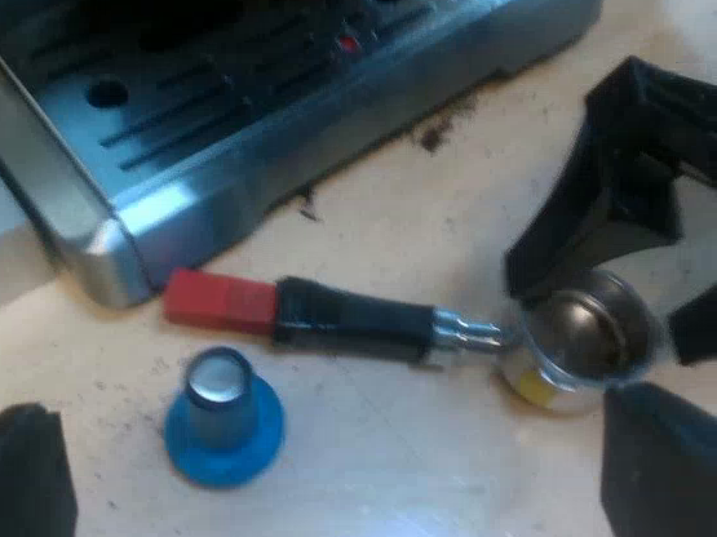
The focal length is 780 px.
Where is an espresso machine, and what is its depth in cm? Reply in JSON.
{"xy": [278, 94], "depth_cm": 35.8}
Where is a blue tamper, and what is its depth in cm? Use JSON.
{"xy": [224, 415], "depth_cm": 27.7}
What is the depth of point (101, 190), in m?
0.33
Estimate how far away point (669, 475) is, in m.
0.10
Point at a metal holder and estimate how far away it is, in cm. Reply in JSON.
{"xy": [407, 327], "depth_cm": 33.8}
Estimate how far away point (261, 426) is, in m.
0.32
